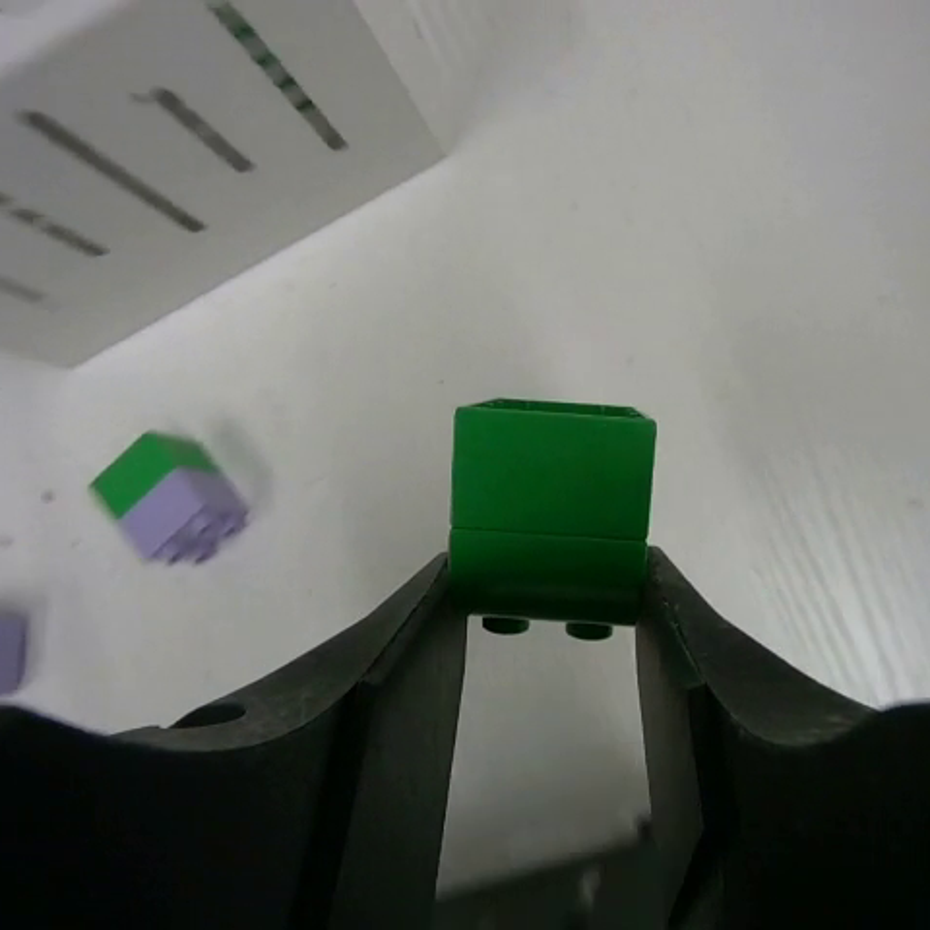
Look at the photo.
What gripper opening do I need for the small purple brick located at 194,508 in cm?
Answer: 4.1cm.
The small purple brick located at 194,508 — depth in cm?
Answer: 28.0cm.
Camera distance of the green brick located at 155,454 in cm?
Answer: 28.5cm.
